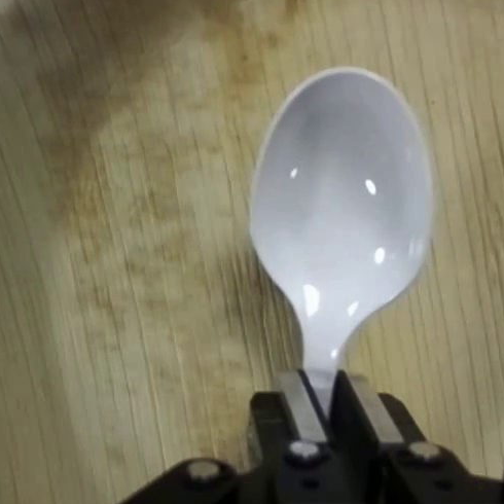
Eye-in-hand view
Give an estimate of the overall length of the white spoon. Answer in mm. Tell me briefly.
End to end, the white spoon spans about 66 mm.
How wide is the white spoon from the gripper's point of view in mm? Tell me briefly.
The width of the white spoon is 42 mm.
